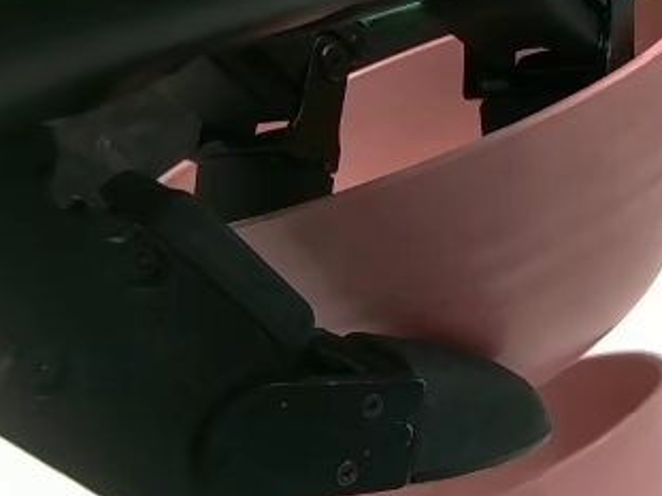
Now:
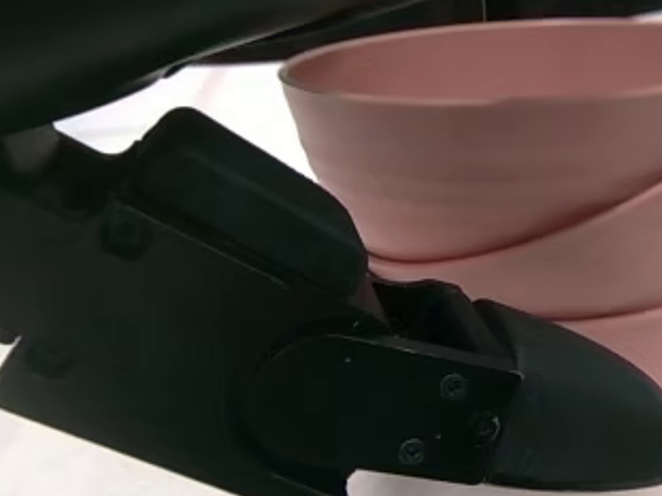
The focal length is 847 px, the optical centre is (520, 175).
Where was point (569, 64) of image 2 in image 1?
hidden
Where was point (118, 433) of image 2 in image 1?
on the gripper
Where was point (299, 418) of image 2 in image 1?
on the gripper
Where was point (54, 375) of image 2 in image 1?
on the gripper
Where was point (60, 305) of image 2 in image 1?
on the gripper
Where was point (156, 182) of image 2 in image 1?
on the gripper
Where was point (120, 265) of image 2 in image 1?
on the gripper
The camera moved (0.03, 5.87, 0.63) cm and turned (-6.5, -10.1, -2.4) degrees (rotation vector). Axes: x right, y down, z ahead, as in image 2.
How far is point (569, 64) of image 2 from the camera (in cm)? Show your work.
Same point in image 1: hidden, so can't triangulate
Estimated depth: about 25.5 cm
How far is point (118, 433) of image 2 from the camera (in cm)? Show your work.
Same point in image 1: it moves with the camera, so can't triangulate
Estimated depth: about 8.6 cm
